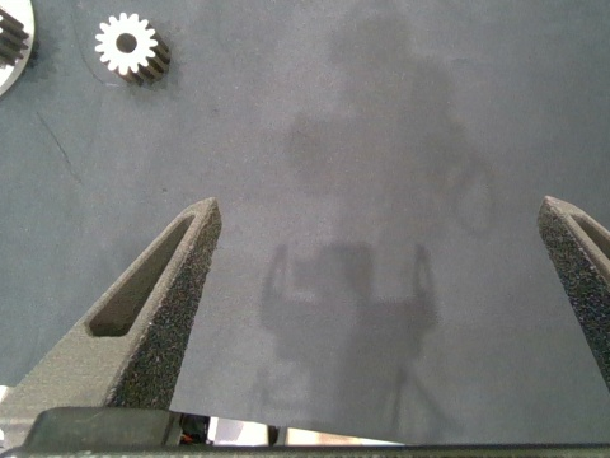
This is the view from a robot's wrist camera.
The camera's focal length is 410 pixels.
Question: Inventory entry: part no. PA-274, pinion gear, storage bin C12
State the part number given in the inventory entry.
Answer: PA-274

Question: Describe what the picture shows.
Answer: A gripper is open above a dark grey surface with faint shadows on it, and toothed metal parts sit near the top left.

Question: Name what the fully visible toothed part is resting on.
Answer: The dark grey surface

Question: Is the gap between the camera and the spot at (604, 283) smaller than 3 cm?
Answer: nope

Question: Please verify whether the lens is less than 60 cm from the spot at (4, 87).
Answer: yep

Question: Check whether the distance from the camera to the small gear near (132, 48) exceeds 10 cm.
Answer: yep

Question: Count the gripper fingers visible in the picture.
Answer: There are two gripper fingers.

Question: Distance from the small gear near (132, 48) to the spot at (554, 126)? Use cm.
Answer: around 32.2 cm

